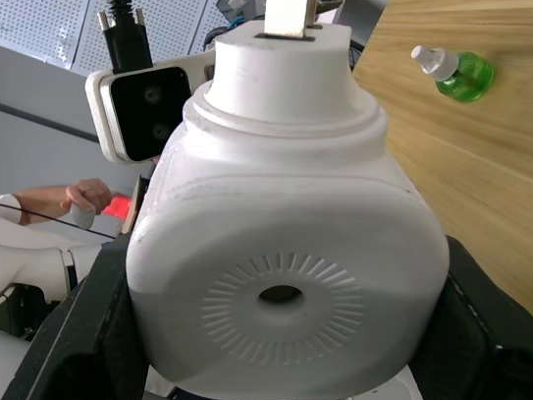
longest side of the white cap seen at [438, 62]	45 mm
